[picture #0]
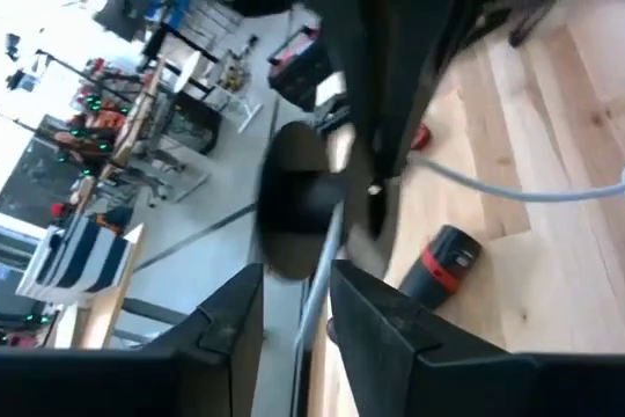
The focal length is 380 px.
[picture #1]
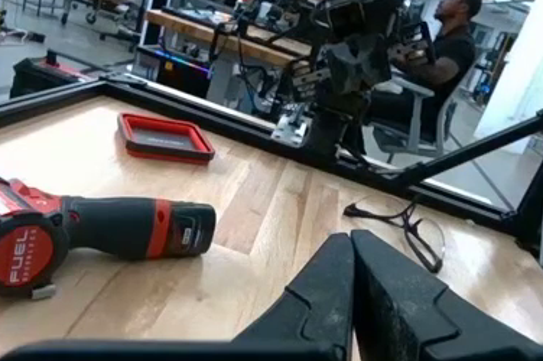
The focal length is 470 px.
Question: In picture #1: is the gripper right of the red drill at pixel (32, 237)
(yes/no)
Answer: yes

